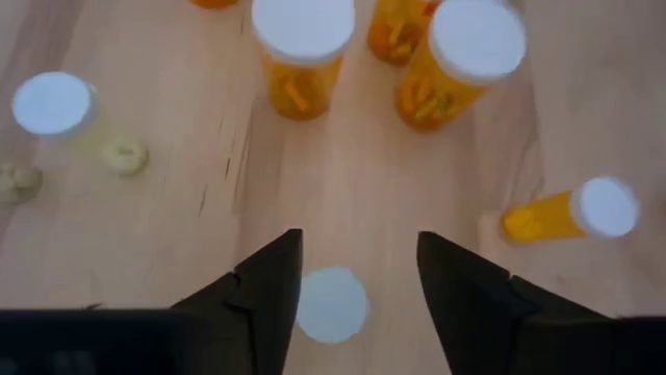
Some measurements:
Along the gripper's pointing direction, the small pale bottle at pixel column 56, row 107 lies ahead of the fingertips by 3.2 cm.
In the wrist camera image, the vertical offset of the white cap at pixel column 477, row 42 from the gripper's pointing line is 6.7 cm up.
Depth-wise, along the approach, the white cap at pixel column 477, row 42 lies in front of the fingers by 6.9 cm.
